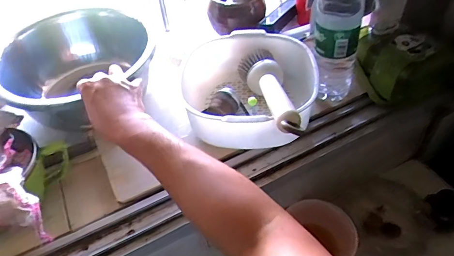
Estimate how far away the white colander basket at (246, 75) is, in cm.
55.9
